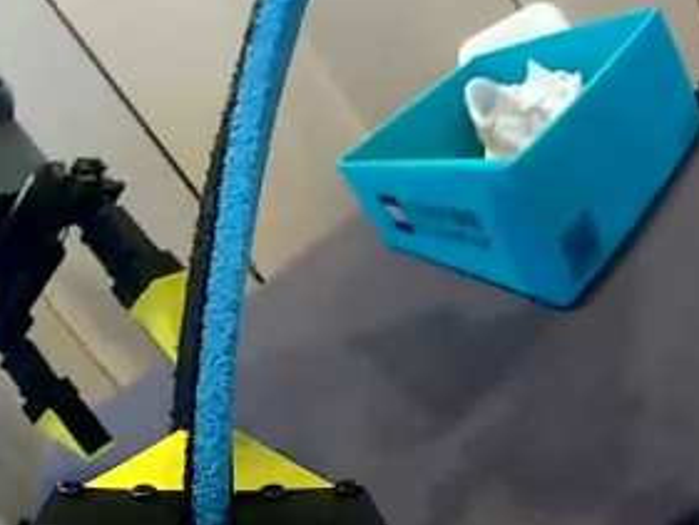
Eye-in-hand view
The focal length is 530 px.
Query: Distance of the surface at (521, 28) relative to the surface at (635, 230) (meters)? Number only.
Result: 1.44
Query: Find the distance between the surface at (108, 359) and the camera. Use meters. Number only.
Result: 1.76
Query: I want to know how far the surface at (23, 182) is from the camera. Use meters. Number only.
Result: 0.21
